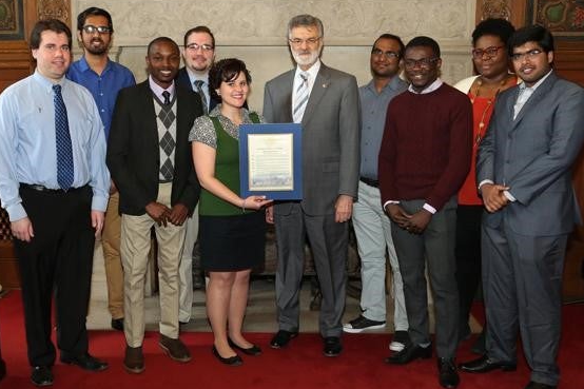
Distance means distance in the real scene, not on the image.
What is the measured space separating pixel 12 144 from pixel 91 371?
128 cm

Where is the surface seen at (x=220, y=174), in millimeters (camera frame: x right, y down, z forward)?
(-370, -104, 3343)

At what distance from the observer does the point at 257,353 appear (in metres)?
3.67

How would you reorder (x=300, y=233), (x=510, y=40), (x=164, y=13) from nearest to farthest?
(x=510, y=40)
(x=300, y=233)
(x=164, y=13)

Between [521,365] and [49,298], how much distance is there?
2.56 m

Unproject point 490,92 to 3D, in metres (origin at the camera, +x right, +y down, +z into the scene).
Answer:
(1.09, -0.56, 3.55)

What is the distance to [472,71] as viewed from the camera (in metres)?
4.72

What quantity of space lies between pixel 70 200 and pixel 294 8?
7.47 ft

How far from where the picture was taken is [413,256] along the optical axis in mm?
3403

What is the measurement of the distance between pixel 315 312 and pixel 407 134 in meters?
1.75

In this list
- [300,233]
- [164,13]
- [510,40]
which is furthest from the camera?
[164,13]

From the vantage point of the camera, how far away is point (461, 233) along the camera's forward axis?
12.0ft

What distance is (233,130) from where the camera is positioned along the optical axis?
3313 millimetres

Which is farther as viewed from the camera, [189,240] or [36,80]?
[189,240]

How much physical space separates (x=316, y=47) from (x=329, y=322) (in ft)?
5.10

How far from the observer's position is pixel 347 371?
3.49m

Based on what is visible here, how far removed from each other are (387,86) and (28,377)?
255cm

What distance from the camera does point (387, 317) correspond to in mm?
4403

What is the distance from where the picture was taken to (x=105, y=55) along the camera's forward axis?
3834 mm

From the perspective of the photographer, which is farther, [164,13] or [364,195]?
[164,13]

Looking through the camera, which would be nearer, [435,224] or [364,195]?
[435,224]

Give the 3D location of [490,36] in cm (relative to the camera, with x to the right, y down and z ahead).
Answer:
(107, -85, 349)

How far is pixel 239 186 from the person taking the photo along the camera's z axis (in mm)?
3369
